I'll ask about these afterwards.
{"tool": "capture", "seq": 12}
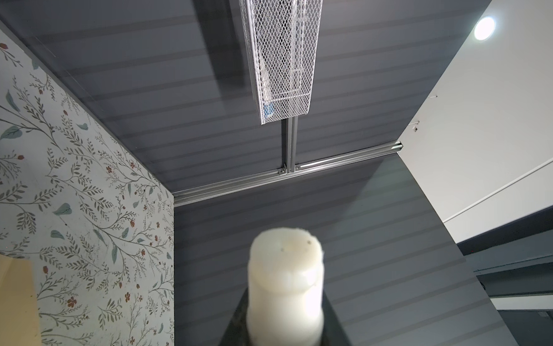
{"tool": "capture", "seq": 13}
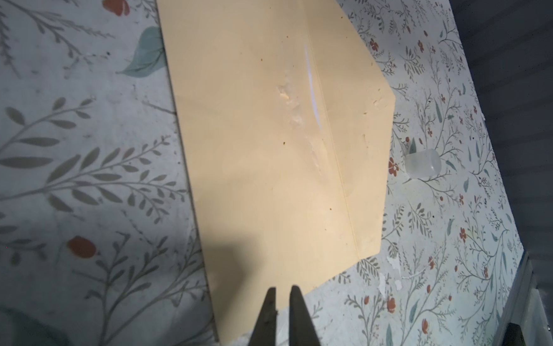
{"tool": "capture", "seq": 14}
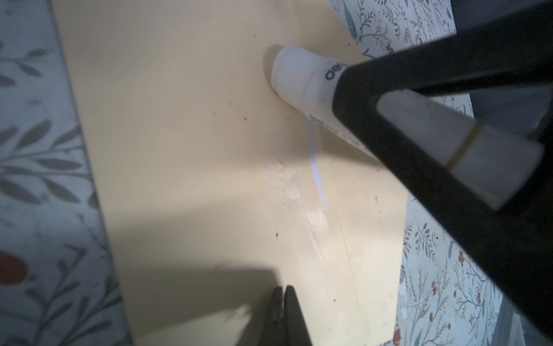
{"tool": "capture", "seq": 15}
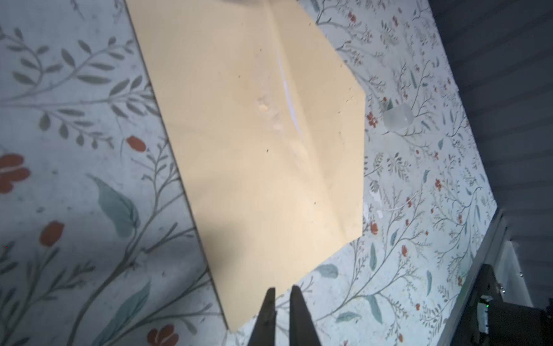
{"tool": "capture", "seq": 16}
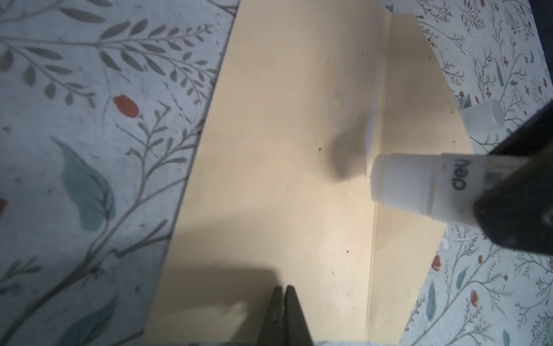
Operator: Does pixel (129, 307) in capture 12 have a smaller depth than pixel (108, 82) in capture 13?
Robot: No.
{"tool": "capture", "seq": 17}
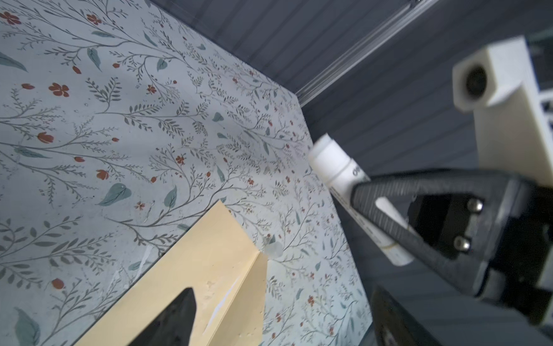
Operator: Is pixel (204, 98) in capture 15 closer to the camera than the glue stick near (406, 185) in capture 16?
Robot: No.
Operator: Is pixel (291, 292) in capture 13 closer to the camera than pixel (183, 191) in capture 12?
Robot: Yes.
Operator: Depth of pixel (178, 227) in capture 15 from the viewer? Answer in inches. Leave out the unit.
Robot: 4.6
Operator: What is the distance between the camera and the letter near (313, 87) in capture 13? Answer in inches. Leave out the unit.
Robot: 6.5
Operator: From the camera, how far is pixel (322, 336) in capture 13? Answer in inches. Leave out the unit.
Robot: 5.2
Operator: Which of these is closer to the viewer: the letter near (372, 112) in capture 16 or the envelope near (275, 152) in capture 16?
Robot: envelope
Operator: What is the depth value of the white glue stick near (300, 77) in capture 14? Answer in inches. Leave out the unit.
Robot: 3.6
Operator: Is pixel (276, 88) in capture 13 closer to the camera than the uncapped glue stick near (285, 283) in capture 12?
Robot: No.
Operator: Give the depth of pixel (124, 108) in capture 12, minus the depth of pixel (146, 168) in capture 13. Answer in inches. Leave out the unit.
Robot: 15.9
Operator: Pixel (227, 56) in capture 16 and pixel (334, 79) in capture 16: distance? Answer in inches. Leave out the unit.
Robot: 2.5
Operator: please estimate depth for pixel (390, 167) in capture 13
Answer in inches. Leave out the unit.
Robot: 8.1
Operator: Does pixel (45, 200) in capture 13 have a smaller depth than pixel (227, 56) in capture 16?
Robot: Yes.
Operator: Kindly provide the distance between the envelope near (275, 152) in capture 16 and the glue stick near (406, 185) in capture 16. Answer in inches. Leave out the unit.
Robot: 2.3
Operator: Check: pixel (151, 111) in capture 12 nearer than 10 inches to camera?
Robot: No.
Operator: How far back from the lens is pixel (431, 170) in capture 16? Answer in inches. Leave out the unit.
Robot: 3.1
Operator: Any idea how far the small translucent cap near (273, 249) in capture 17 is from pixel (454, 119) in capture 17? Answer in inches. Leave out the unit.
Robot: 20.9
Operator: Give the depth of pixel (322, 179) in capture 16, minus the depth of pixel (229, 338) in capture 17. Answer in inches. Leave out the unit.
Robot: -6.2
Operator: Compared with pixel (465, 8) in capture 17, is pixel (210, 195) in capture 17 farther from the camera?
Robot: No.
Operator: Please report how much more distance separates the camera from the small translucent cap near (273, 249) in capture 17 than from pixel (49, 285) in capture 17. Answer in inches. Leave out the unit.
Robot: 7.4
